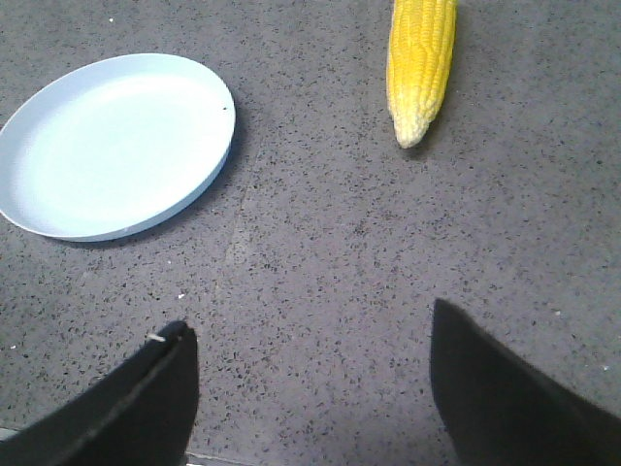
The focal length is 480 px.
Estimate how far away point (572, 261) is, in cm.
28.8
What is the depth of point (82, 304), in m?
0.30
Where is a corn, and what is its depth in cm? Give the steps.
Location: (419, 60)
Edge pixels: (386, 69), (449, 76)
Size in pixels = sqrt((449 - 386)^2 + (76 - 69)^2) = 63 px
Physical size ≈ 4.5 cm
Distance from the camera = focal length * physical size / size in pixels = 480 * 4.5 / 63 = 34.3 cm
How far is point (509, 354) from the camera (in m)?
0.09
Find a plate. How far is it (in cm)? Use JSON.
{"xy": [117, 143], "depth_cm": 37.8}
